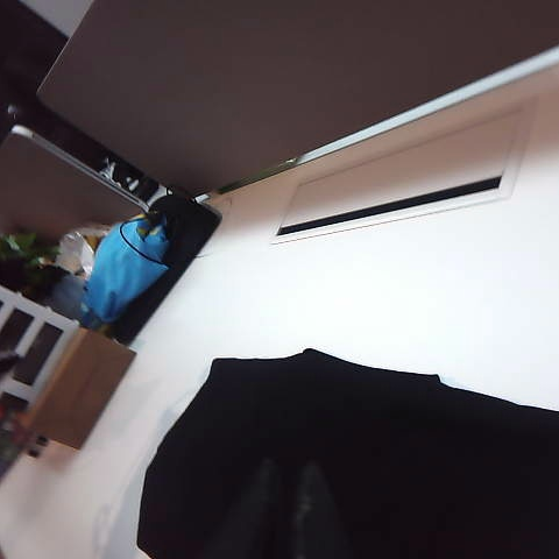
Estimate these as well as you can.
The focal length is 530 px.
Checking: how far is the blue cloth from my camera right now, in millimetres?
Estimated at 946 mm.

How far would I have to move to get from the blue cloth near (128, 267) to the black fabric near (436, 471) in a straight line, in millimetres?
roughly 753 mm

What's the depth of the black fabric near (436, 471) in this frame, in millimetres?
I'd say 355 mm.

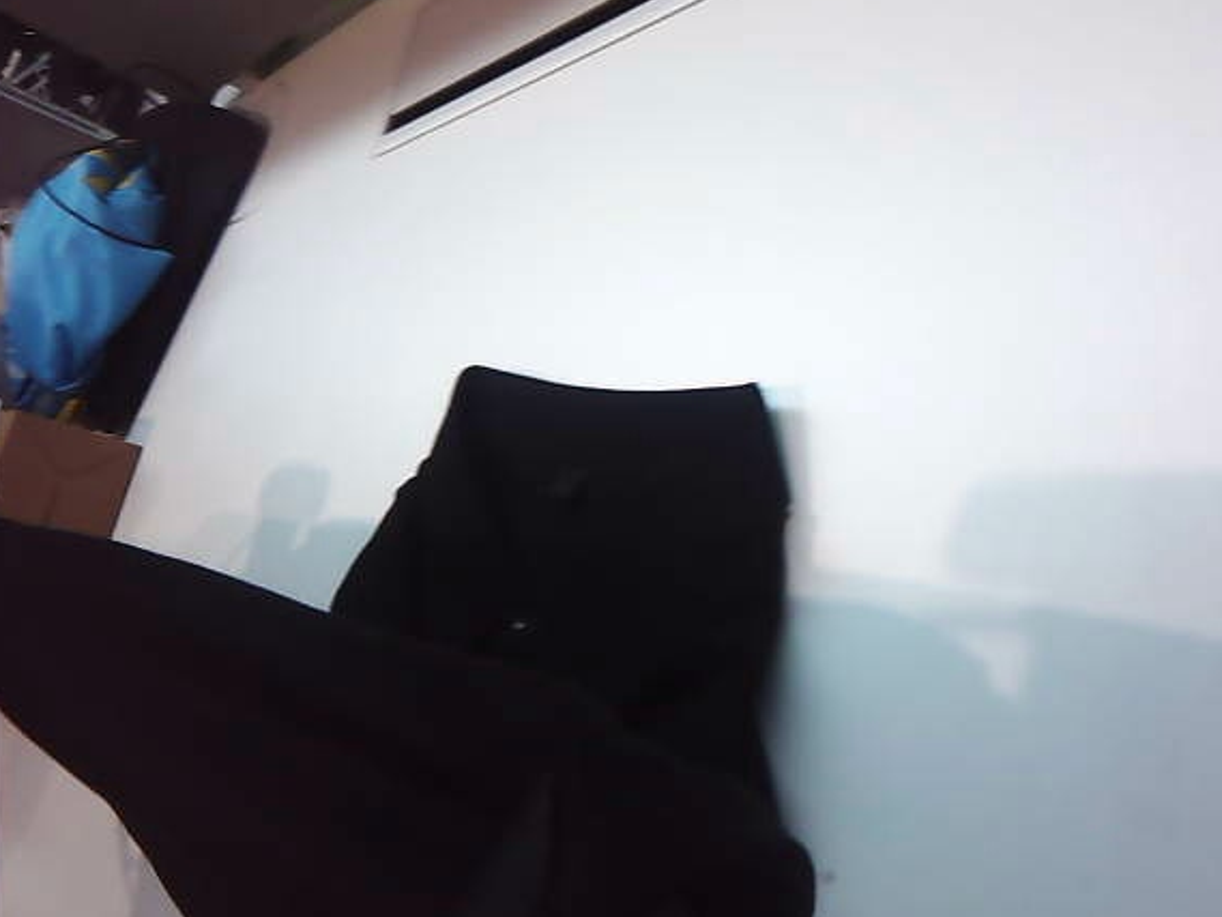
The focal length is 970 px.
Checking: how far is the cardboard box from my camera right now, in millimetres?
Estimated at 745 mm.

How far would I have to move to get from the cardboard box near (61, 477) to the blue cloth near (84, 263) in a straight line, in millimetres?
roughly 179 mm

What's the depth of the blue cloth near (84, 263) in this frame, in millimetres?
I'd say 793 mm.

